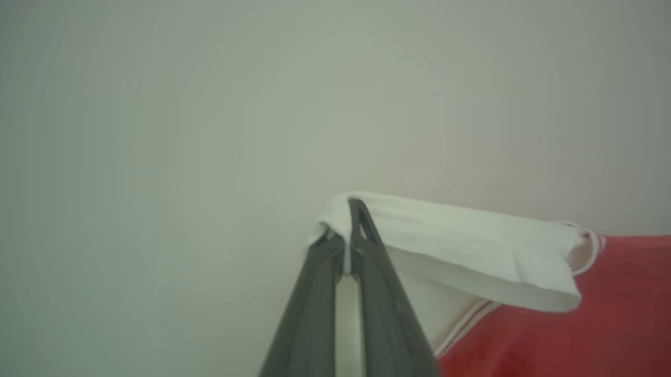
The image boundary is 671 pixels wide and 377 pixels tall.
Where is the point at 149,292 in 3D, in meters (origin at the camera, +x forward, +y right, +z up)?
(0.199, -0.151, -0.076)

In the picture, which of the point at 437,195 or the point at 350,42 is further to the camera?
the point at 437,195

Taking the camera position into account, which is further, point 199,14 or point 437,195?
point 437,195

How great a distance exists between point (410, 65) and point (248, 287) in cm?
25.2

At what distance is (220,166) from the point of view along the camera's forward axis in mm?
196

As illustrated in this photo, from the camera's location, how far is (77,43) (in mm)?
159

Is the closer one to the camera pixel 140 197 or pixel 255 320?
pixel 140 197

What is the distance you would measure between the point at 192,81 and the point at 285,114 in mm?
71

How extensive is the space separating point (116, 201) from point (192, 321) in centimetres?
11.5

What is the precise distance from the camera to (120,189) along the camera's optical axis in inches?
7.13

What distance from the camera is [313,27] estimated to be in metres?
0.214

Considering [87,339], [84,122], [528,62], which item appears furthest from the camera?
[528,62]

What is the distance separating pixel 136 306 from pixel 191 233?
0.250 ft

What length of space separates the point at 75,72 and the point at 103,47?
2.6 cm

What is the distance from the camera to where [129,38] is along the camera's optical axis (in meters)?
0.167

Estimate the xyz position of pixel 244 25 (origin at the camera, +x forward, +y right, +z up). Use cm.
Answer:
(19.7, -7.3, 13.9)

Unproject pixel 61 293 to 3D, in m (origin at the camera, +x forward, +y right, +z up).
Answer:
(0.182, -0.212, -0.073)

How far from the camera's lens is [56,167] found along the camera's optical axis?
0.551 feet

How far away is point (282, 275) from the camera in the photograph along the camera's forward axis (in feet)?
0.735

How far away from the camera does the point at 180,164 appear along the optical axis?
0.617ft

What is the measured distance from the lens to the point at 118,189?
7.11 inches

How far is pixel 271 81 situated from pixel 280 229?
125 mm

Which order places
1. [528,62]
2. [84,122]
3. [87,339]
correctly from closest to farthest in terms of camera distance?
1. [84,122]
2. [87,339]
3. [528,62]
